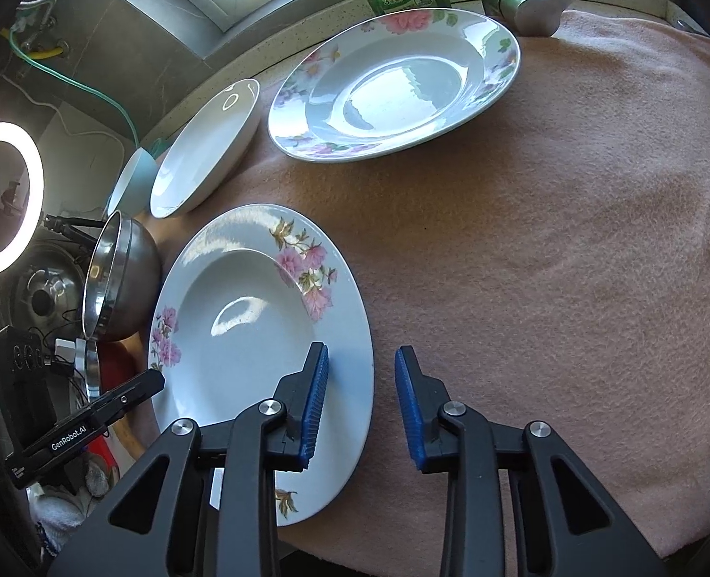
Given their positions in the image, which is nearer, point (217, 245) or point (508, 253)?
point (508, 253)

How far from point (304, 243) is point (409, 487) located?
135 millimetres

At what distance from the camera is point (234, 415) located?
0.17 meters

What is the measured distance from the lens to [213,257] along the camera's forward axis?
18.6cm

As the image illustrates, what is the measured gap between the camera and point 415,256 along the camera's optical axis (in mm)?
143

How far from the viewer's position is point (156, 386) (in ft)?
0.57

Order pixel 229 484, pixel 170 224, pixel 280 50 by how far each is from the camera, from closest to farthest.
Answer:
pixel 229 484
pixel 170 224
pixel 280 50

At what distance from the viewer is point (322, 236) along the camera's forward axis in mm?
139

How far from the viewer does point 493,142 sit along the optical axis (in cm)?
13.4

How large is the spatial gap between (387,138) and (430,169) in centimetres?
3.0

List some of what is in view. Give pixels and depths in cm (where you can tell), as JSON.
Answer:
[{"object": "ring light", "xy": [3, 198]}, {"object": "plain white plate", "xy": [200, 151], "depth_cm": 29.0}, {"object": "cloth", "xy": [545, 263], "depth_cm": 11.3}]

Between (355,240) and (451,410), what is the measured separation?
10.9 cm

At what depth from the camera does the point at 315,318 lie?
0.443 ft

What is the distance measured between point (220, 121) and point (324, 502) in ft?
1.25

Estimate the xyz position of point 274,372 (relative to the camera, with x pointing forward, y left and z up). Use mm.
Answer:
(159, 46, -48)

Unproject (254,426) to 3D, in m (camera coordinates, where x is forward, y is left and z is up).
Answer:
(0.069, 0.027, -0.037)

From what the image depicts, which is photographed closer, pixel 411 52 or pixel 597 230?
pixel 597 230

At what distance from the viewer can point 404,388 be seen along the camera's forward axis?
93 mm
